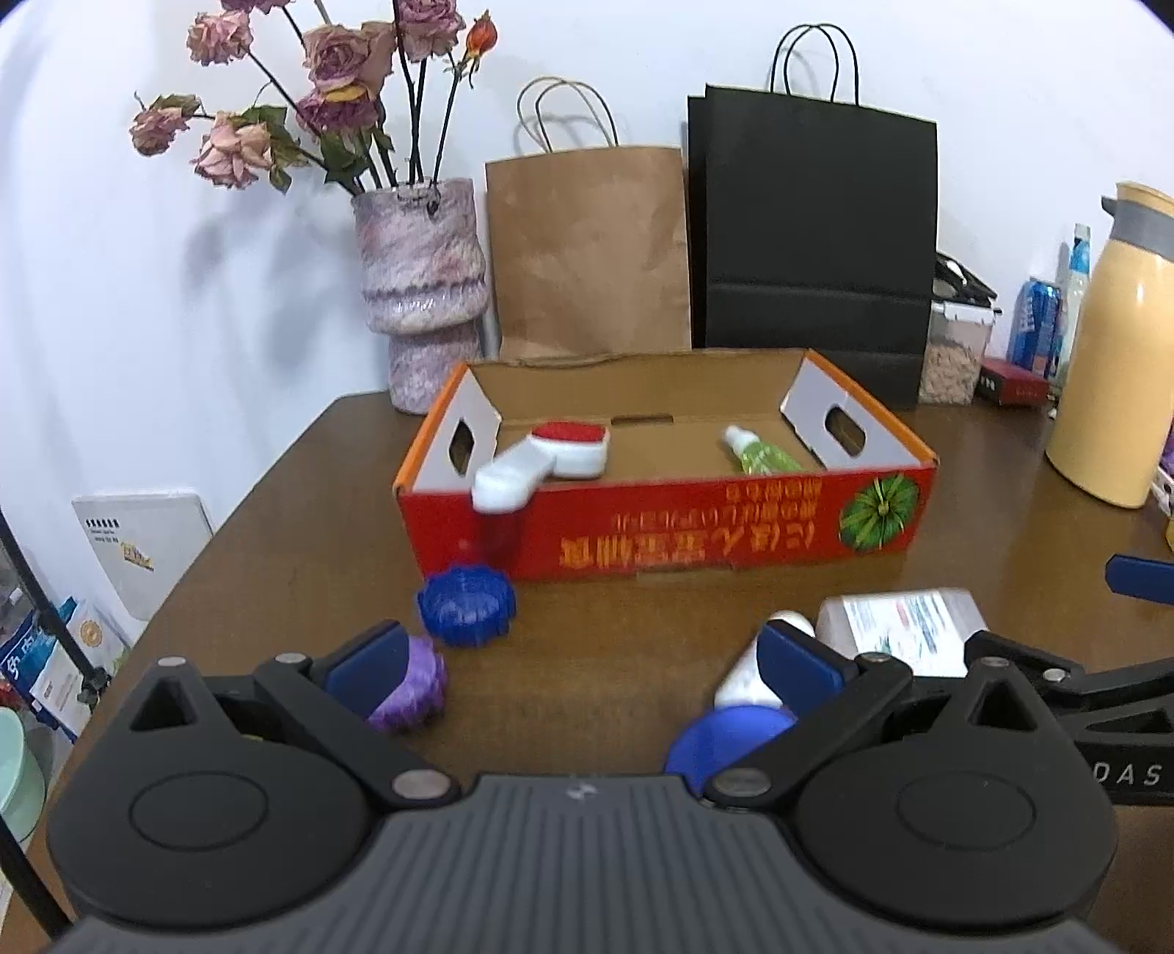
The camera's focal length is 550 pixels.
**Determine the physical width of the dark blue cap seen at (467, 604). [millimeters] Use a full sentence.**
Measured across, the dark blue cap seen at (467, 604) comes to 53 mm.

**What is the depth value of the dark blue cap seen at (467, 604)? [millimeters] Use a full sentence.**
The image puts the dark blue cap seen at (467, 604) at a depth of 284 mm.

**For this image, determine the depth of the box seen at (674, 501). [millimeters] Use a full sentence.**
The box seen at (674, 501) has a depth from the camera of 292 mm.

